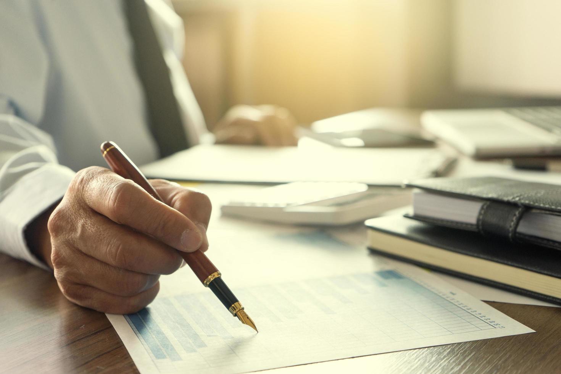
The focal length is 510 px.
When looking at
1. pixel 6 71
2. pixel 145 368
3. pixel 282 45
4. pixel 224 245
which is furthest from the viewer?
pixel 282 45

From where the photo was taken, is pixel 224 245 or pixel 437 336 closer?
pixel 437 336

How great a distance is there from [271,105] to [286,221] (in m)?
2.21

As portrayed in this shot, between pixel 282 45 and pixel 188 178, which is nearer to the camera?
pixel 188 178

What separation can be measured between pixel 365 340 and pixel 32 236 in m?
0.34

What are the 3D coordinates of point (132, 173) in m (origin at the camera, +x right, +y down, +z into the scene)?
(-0.12, -0.01, 0.43)

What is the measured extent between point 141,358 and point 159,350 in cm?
1

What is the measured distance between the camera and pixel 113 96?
966 mm

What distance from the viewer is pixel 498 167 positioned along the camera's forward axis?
33.6 inches

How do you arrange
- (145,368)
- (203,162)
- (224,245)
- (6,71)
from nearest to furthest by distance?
(145,368) → (224,245) → (6,71) → (203,162)

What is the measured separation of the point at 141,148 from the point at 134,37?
0.24 meters

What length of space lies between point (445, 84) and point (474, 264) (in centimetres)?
147

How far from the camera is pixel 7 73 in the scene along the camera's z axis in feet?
2.26

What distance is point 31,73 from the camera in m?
0.72

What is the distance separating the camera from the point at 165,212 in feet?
1.21

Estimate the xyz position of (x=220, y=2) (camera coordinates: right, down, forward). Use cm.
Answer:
(-32, -98, 273)

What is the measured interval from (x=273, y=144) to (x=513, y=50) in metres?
0.65

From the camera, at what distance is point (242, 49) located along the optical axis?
2766 millimetres

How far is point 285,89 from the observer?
2752mm

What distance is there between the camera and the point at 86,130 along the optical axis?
0.88 metres

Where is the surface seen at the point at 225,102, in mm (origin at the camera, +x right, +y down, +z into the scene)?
(-304, -470, 2861)

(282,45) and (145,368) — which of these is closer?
(145,368)

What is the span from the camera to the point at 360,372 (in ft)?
1.01
